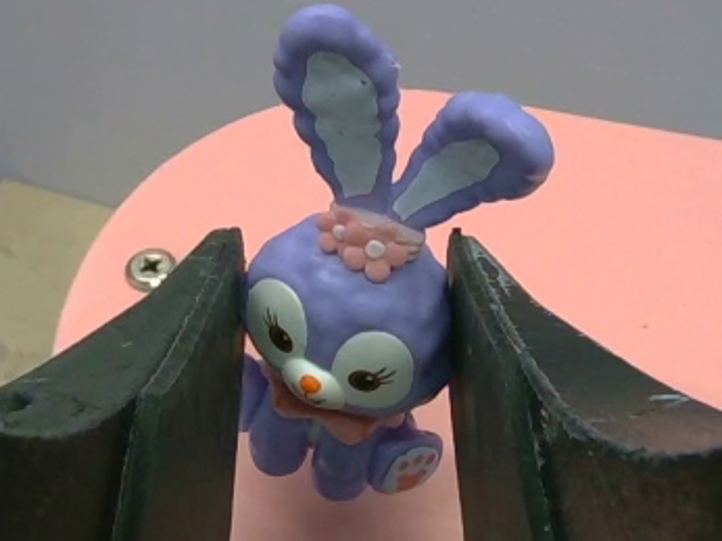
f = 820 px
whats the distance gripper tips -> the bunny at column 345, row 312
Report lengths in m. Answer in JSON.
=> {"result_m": 0.029}
